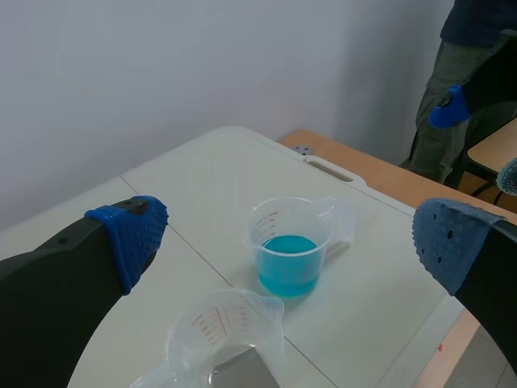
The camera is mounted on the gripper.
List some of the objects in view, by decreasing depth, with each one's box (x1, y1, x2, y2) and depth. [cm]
clear plastic measuring cup: [246, 196, 355, 296]; 40.4 cm
white plastic board: [123, 127, 461, 388]; 34.5 cm
blue liquid: [257, 235, 322, 297]; 34.1 cm
clear plastic measuring cup: [131, 289, 284, 388]; 32.5 cm

